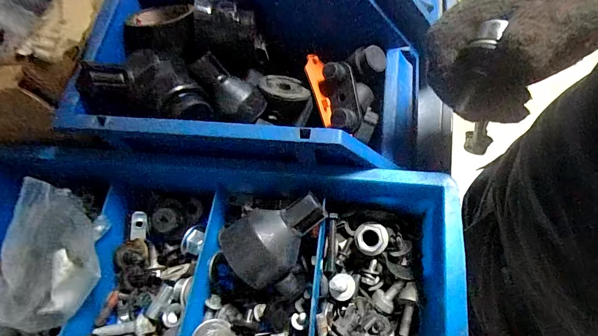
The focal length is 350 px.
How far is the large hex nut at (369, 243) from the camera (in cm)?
26.9
